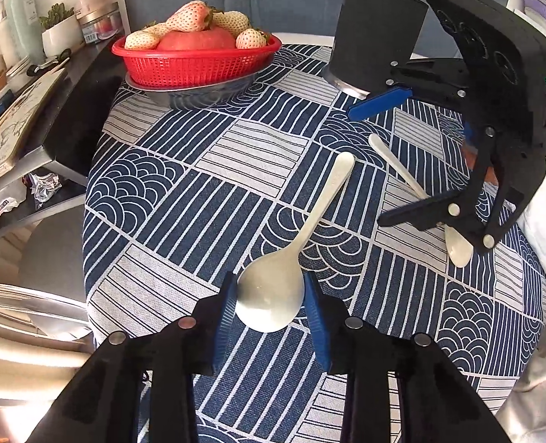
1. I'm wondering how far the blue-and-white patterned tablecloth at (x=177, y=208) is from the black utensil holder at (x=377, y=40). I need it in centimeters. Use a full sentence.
Taking depth into account, the black utensil holder at (x=377, y=40) and the blue-and-white patterned tablecloth at (x=177, y=208) are 27.5 cm apart.
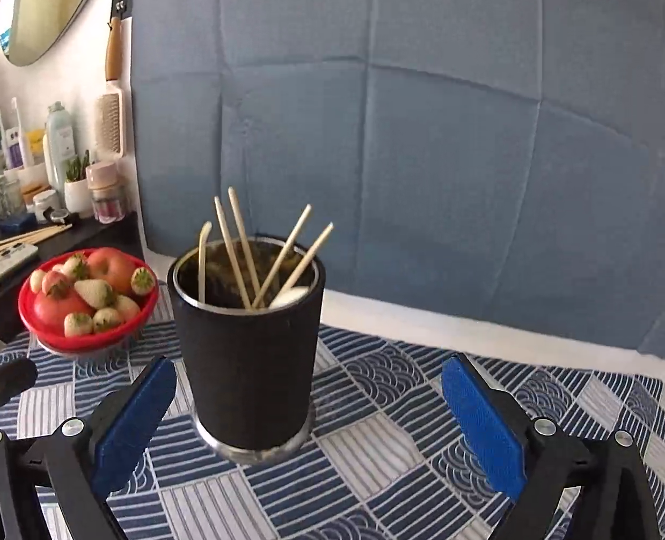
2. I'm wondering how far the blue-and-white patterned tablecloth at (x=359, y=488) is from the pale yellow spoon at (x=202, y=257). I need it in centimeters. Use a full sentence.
Taking depth into account, the pale yellow spoon at (x=202, y=257) and the blue-and-white patterned tablecloth at (x=359, y=488) are 22.8 cm apart.
